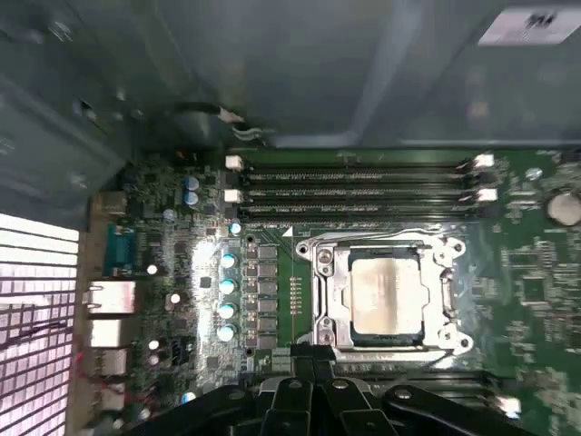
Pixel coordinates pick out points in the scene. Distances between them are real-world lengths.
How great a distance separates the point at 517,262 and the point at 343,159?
4.92 inches

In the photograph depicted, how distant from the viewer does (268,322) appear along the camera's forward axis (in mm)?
208

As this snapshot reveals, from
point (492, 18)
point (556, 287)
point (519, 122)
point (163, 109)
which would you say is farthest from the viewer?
point (556, 287)

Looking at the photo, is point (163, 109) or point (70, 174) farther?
point (163, 109)

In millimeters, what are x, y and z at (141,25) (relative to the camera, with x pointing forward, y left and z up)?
(121, 51, 67)

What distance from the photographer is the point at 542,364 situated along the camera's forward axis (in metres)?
0.211

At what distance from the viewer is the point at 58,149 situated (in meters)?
0.136

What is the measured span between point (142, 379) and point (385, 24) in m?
0.215

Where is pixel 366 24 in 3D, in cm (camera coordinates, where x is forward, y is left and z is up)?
(12.2, -2.6, 6.8)

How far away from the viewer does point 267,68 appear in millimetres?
149

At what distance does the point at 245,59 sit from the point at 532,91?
0.431 feet

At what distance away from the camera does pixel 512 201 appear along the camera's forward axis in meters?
0.225

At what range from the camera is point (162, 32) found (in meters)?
0.125

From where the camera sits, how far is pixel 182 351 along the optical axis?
207mm

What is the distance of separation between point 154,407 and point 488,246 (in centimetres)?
22.0

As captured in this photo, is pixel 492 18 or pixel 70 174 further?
pixel 70 174

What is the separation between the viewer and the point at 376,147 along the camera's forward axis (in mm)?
230
